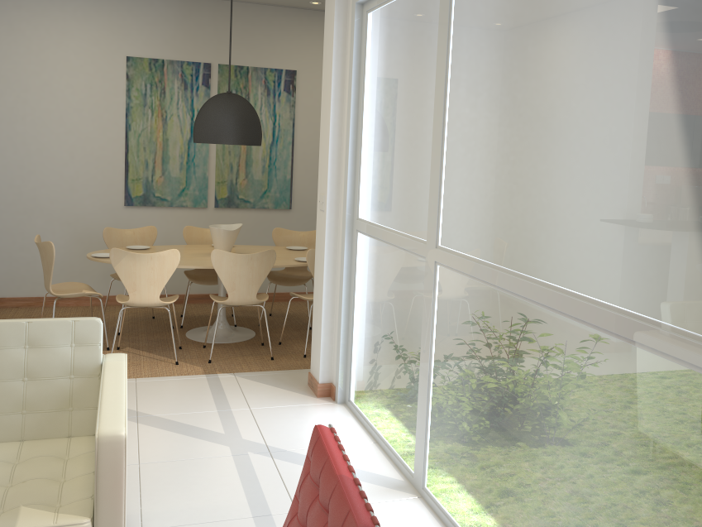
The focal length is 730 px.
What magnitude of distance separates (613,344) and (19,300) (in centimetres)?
658

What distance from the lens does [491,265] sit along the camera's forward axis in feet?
9.89

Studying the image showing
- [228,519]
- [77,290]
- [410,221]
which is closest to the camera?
[228,519]

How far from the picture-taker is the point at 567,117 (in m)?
2.48

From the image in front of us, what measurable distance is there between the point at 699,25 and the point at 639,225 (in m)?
0.58

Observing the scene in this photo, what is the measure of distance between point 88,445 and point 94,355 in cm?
38

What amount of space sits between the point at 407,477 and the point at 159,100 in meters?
5.03

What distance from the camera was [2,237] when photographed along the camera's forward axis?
7.28 meters

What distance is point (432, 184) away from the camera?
3.58 m

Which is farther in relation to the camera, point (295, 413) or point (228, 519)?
point (295, 413)

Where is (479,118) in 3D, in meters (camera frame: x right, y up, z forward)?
(0.56, 0.62, 3.11)

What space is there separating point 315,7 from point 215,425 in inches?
190

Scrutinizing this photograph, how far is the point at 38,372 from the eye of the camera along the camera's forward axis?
3186 millimetres

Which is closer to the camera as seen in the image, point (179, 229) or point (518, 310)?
point (518, 310)

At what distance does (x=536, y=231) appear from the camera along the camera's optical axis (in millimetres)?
2686

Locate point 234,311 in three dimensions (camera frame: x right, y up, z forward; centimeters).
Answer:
(-120, -49, 763)

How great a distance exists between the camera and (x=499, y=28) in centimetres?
293

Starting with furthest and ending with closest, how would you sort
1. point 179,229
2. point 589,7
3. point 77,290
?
point 179,229
point 77,290
point 589,7

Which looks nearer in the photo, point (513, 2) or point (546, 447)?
point (546, 447)

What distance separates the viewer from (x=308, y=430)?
4541 mm

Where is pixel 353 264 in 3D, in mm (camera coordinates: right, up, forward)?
(17, -4, 4844)

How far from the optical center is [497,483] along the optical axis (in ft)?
9.85

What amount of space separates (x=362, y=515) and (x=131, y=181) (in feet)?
20.5
